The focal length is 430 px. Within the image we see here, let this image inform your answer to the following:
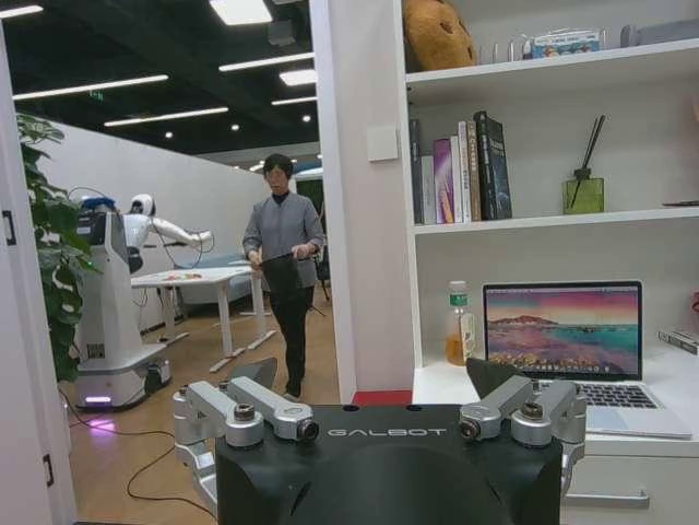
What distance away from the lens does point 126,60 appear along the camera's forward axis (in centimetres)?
636.4

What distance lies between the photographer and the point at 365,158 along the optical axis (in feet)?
4.074

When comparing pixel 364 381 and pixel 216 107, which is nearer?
pixel 364 381

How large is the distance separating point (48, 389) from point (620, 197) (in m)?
2.014

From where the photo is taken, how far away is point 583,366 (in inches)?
33.99

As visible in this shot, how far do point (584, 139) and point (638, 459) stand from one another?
0.811 m

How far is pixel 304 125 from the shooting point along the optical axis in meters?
6.655

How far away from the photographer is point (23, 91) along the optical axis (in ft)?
21.125

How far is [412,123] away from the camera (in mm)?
1019

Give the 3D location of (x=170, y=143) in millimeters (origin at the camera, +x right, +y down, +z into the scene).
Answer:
(-2910, -2002, 6899)

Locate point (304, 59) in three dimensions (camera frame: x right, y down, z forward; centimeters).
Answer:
(-71.6, -317.9, 652.5)

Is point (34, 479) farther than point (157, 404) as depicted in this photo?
No

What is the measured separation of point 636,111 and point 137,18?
17.282 ft

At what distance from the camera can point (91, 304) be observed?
2.703 meters

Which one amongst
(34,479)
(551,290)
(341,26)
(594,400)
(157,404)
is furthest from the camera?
(157,404)

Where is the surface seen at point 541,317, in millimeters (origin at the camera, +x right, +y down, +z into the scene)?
(391, 103, 878)

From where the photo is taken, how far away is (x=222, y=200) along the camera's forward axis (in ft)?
20.730

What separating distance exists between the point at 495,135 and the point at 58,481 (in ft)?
6.357

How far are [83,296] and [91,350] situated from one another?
35.3 centimetres

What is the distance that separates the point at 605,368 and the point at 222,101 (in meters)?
6.979

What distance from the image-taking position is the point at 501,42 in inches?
44.57

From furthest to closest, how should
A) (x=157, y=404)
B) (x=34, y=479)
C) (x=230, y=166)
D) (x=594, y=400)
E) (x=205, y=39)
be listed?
(x=230, y=166) > (x=205, y=39) > (x=157, y=404) > (x=34, y=479) > (x=594, y=400)

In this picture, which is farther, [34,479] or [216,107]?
[216,107]
